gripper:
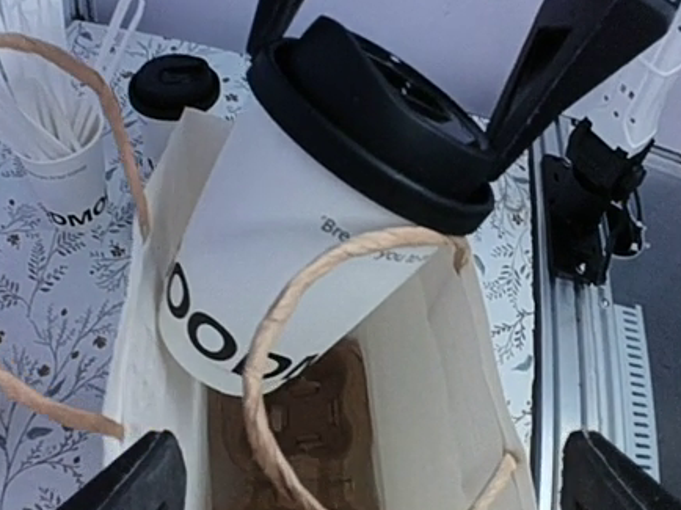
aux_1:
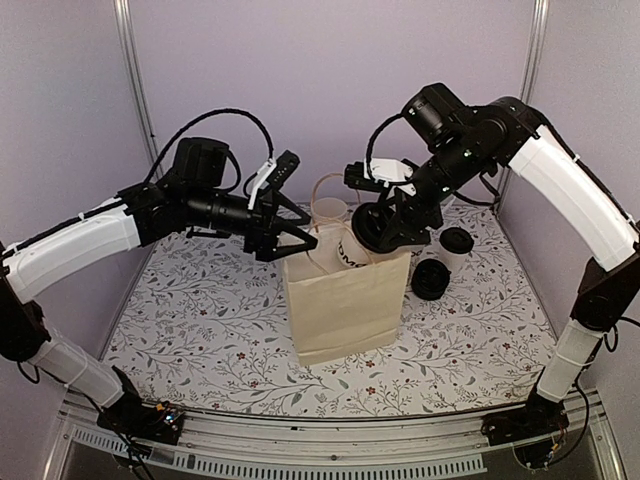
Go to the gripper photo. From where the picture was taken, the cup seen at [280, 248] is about 14.8 cm away.
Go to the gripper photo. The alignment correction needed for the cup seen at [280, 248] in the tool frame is 2.6 cm to the left and 0.9 cm up.
